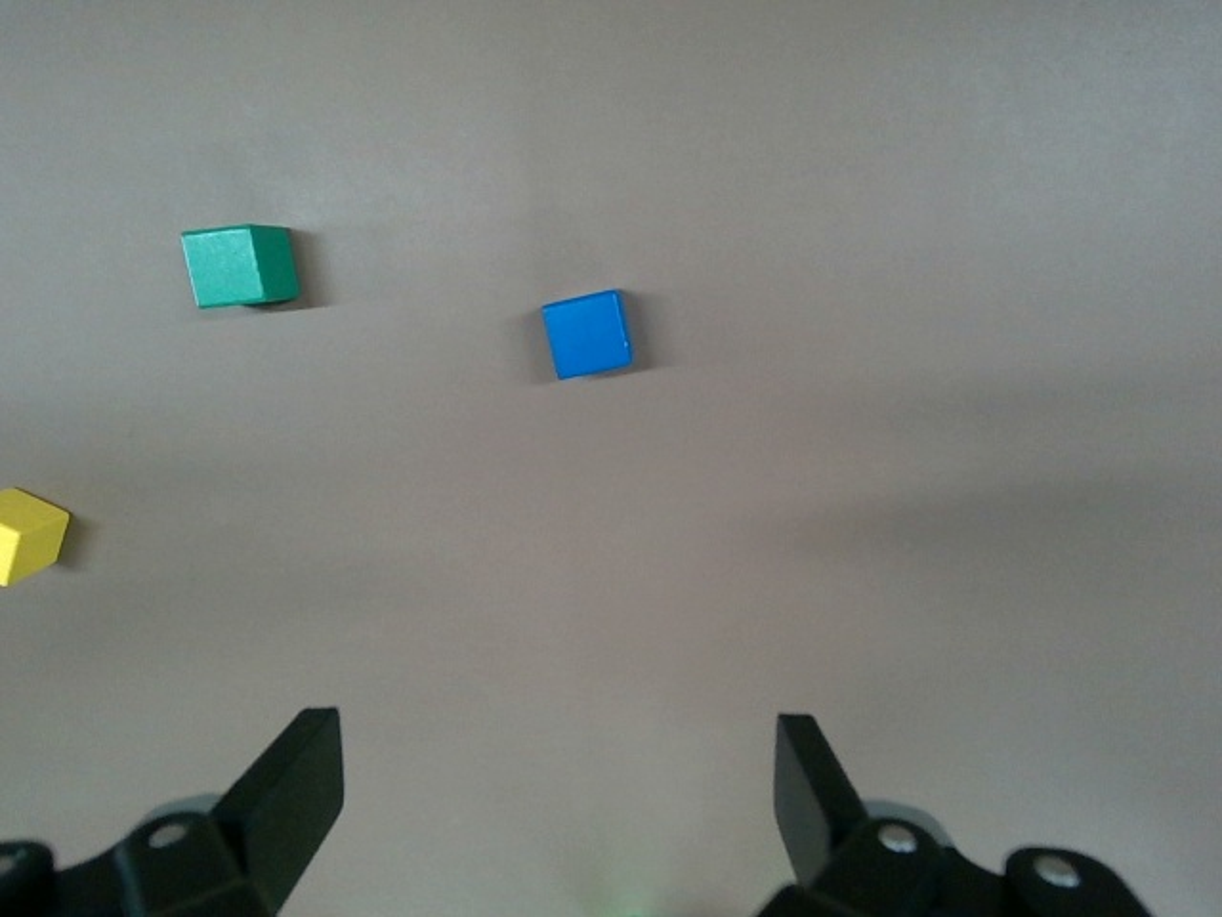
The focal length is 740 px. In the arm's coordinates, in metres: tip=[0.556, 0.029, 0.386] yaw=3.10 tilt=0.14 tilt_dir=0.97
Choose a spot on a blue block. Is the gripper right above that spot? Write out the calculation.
Blue block: at (587, 325)
Spot straight below the gripper: (634, 419)
Error right in the image ≈ -0.028 m
Error up in the image ≈ 0.071 m
Image right, in the arm's axes = (cos(yaw), sin(yaw)) = (cos(3.10), sin(3.10)) = (-0.999, 0.042)
Image up, in the arm's axes = (-sin(yaw), cos(yaw)) = (-0.042, -0.999)
Move = error right × image right + error up × image up = -0.028 × (-0.999, 0.042) + 0.071 × (-0.042, -0.999) = (0.025, -0.072) m
Goal = tip + move = (0.556, 0.029) + (0.025, -0.072) = (0.581, -0.043) m
Length of the move = √(0.025² + (-0.072)²) = 0.076 m
Lined up (within 0.02 m)? 0.076 ≥ 0.02, so no
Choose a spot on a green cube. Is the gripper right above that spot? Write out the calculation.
Green cube: at (239, 266)
Spot straight below the gripper: (634, 419)
Error right in the image ≈ -0.256 m
Error up in the image ≈ 0.112 m
Image right, in the arm's axes = (cos(yaw), sin(yaw)) = (cos(3.10), sin(3.10)) = (-0.999, 0.042)
Image up, in the arm's axes = (-sin(yaw), cos(yaw)) = (-0.042, -0.999)
Move = error right × image right + error up × image up = -0.256 × (-0.999, 0.042) + 0.112 × (-0.042, -0.999) = (0.251, -0.123) m
Goal = tip + move = (0.556, 0.029) + (0.251, -0.123) = (0.807, -0.094) m
Length of the move = √(0.251² + (-0.123)²) = 0.280 m
Lined up (within 0.02 m)? 0.280 ≥ 0.02, so no
